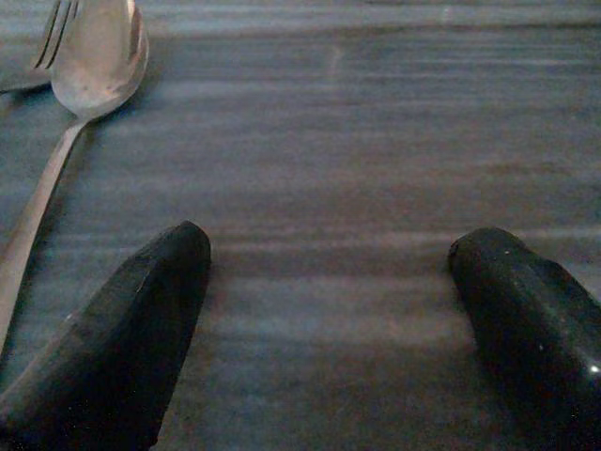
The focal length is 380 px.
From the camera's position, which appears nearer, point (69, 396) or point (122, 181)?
point (69, 396)

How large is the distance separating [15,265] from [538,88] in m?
0.183

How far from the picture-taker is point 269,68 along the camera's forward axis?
15.9 cm

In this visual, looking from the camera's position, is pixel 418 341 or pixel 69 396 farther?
pixel 418 341

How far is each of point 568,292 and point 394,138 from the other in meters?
0.076

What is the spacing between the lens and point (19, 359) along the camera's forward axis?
0.085 metres

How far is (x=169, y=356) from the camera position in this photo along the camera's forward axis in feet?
0.241

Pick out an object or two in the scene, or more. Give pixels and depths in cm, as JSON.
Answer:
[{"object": "spoon", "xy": [89, 55], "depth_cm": 15.7}]

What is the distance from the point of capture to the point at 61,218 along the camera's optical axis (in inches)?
4.51

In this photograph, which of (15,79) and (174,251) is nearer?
(174,251)

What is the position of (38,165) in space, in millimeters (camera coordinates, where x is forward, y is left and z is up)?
(126, 87, 18)

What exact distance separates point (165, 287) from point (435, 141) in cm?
9.7

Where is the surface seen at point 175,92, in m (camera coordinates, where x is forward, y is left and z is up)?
(0.151, 0.049, 0.051)

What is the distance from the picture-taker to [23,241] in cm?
10.4

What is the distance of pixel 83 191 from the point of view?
0.121 meters

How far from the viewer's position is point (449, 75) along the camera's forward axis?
0.489 ft

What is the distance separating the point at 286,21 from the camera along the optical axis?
0.185 m
